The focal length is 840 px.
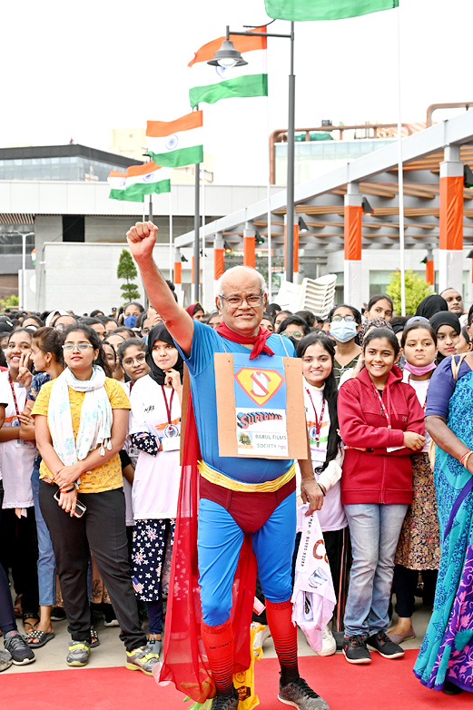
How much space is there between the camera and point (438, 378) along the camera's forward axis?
4.52 m

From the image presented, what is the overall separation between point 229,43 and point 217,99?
3394 mm

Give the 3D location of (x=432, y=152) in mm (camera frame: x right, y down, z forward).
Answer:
(3235, -3333, 13769)

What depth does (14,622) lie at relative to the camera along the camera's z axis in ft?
16.7

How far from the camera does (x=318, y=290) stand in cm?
1442

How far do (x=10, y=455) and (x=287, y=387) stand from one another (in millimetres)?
2346

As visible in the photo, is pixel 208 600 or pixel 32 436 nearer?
pixel 208 600

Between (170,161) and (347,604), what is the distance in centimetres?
1723

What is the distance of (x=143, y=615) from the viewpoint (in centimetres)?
579

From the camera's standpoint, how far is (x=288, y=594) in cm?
420

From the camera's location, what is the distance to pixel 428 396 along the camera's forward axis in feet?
14.9

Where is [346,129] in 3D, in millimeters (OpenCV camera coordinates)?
(10244, -21038, 77785)

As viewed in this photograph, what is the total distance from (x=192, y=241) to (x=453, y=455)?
3333cm

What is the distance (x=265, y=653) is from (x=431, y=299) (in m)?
4.96

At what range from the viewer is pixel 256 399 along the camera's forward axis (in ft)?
13.1

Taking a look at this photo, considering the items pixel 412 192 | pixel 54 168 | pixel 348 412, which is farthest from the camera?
pixel 54 168

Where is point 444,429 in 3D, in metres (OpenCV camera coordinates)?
(1.09, 0.39, 4.41)

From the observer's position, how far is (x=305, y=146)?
69.9m

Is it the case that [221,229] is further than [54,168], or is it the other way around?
[54,168]

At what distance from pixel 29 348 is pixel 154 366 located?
69.7 inches

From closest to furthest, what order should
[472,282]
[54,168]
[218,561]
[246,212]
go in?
[218,561], [246,212], [472,282], [54,168]

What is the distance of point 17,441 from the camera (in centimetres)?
561

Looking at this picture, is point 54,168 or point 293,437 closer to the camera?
point 293,437
